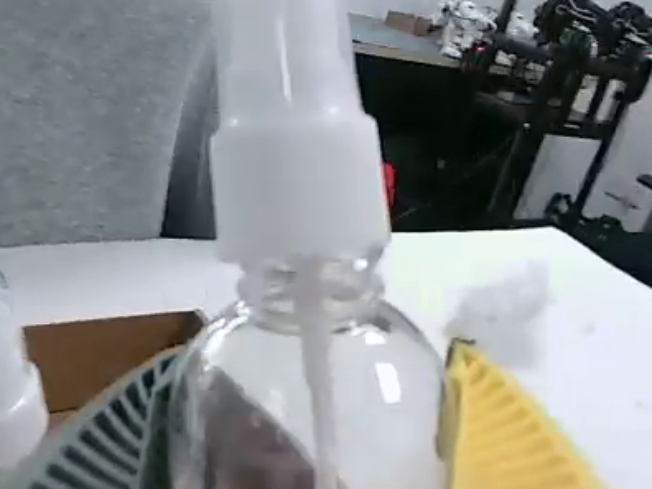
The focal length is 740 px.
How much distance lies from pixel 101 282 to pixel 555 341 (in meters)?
0.33

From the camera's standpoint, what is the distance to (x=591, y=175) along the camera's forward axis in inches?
88.92

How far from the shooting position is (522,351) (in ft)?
1.78

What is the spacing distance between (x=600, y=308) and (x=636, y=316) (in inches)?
1.24

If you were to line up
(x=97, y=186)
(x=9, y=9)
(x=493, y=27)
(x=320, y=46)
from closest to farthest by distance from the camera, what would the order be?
1. (x=320, y=46)
2. (x=9, y=9)
3. (x=97, y=186)
4. (x=493, y=27)

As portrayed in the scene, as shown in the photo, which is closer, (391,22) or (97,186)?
(97,186)

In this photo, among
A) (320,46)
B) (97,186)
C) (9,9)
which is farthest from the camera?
(97,186)

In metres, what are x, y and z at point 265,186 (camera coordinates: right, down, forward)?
(-0.008, -0.008, 0.097)

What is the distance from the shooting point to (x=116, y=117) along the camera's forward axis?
1.588 feet

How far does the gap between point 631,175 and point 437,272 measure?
215.3 centimetres

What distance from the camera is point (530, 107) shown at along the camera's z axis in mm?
2004

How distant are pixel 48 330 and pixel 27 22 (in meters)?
0.20

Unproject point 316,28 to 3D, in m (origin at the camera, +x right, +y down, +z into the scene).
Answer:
(-0.001, -0.028, 0.097)

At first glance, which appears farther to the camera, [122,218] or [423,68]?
[423,68]

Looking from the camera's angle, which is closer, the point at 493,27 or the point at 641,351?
the point at 641,351

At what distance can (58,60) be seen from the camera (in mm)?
444

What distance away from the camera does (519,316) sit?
59.1cm

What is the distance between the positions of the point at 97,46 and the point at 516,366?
347 millimetres

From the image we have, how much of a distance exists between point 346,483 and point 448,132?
231.6 centimetres

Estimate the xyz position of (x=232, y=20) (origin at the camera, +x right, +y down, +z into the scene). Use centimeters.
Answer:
(-1.3, -3.0, 9.8)

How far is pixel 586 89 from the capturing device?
6.904ft

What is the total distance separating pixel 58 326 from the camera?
0.33 m

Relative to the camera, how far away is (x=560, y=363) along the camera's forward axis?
0.54 m
